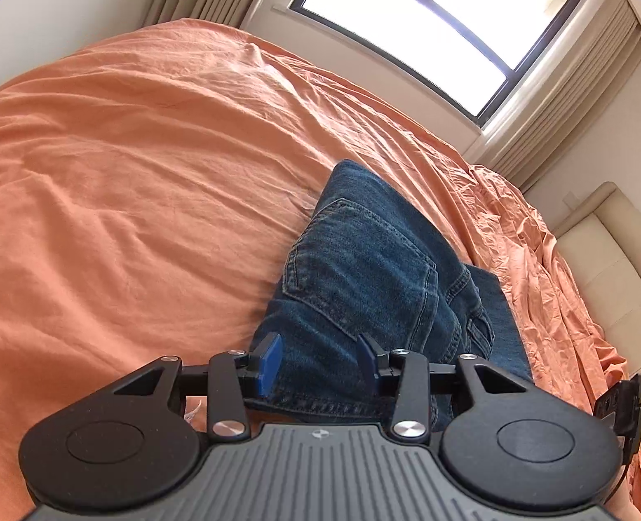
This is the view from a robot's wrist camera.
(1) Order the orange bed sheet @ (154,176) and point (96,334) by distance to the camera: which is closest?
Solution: Point (96,334) is closer to the camera.
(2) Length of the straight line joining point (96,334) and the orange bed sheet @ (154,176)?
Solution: Straight line: 170 mm.
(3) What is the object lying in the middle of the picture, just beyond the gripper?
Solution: It is a folded pair of dark blue jeans.
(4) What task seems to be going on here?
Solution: Folding or handling clothing
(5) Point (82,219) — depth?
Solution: Approximately 183 mm.
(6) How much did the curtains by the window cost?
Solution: I can't tell what the curtains cost from a photo.
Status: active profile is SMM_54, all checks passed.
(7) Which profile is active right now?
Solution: SMM_54
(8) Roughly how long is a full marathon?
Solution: A full marathon is about 42.2 kilometres long.
